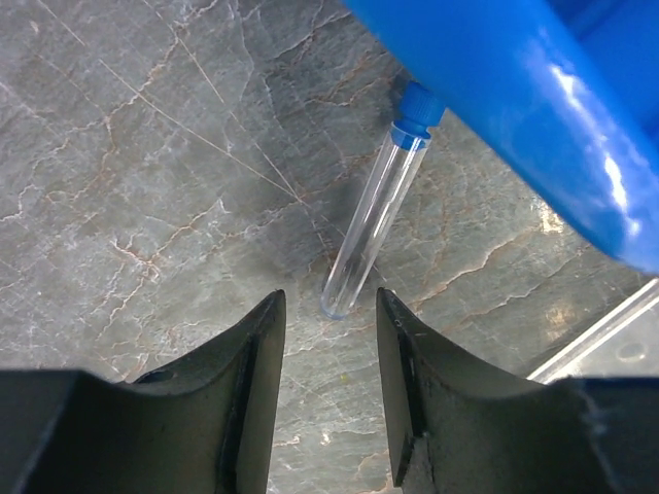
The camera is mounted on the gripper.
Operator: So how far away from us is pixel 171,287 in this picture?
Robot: approx. 6.5 in
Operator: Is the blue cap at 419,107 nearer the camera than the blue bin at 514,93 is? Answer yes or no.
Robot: no
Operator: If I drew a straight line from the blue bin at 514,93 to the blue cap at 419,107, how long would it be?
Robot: approx. 3.0 in
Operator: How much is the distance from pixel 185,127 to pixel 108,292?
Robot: approx. 3.3 in
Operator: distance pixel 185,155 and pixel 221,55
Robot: approx. 1.4 in
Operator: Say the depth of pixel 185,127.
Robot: approx. 5.1 in
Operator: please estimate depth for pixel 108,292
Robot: approx. 6.6 in
